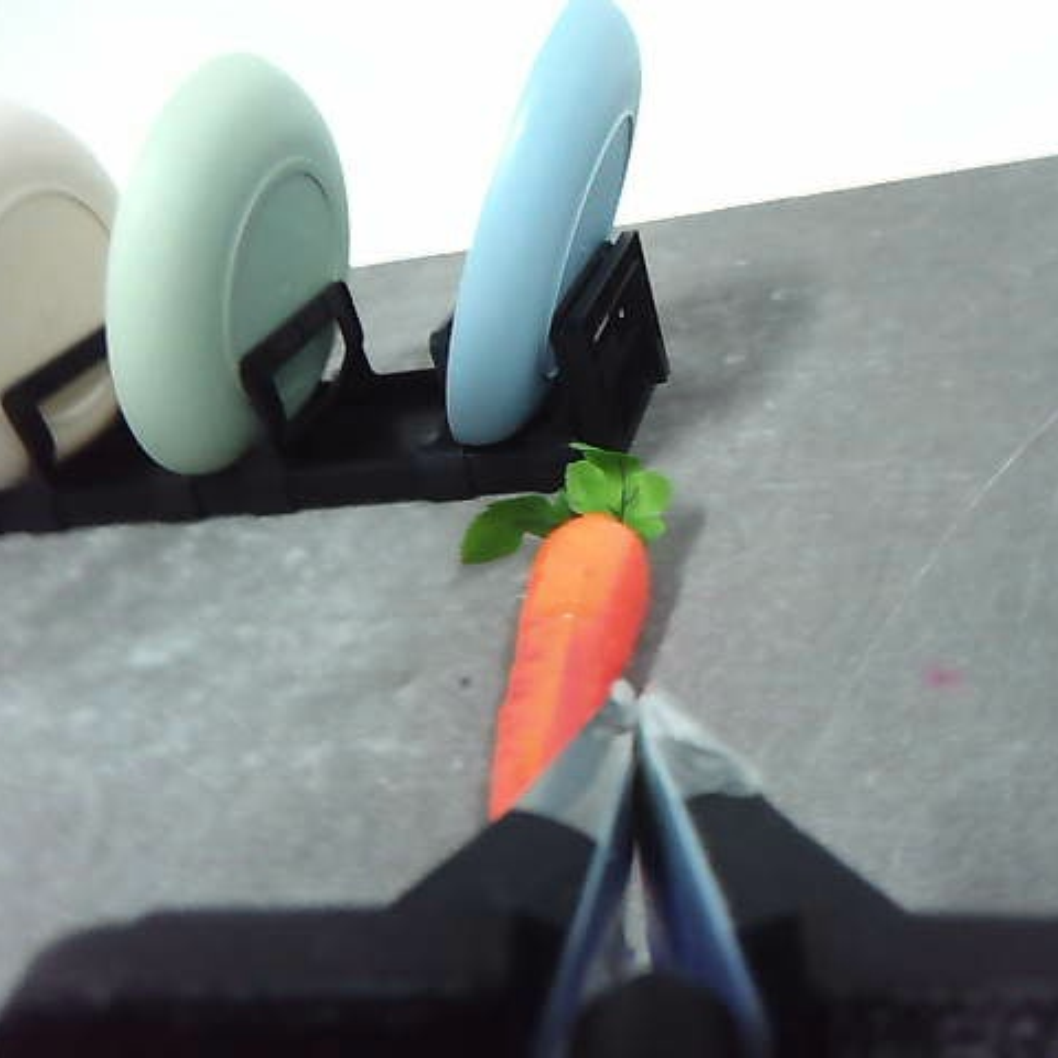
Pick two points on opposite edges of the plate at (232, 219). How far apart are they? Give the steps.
Real size ≈ 16.5 cm
Opposite edges: (128, 421), (305, 98)
Size in pixels = √((305 − 128)² + (421 − 98)²) = 368 px
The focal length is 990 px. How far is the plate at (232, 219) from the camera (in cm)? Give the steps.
Depth = focal length × real size ÷ size in pixels = 990 × 16.5 ÷ 368 = 44.4 cm
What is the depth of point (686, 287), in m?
0.624
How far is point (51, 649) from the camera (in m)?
0.423
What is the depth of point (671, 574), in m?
0.375
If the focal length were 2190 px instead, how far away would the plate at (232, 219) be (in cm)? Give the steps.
Depth = focal length × real size ÷ size in pixels = 2190 × 16.5 ÷ 368 = 98.2 cm
